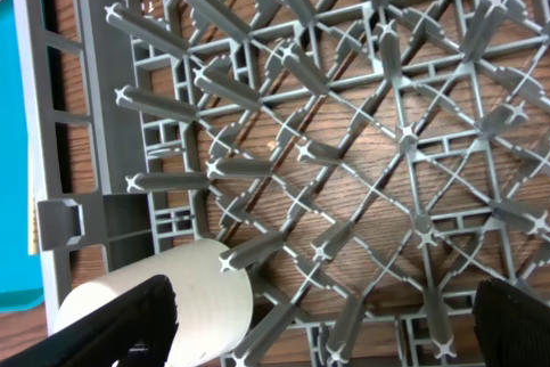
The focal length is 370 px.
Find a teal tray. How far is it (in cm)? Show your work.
Pixel: (13, 292)
Opposite edges: (3, 0), (3, 311)
Span in the image = 311 - 0 = 311 px
Actual span ≈ 29.0 cm
Depth = focal length * actual span / span in the image = 370 * 29.0 / 311 = 34.5 cm
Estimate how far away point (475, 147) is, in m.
0.247
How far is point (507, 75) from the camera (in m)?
0.239
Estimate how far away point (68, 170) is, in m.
0.335
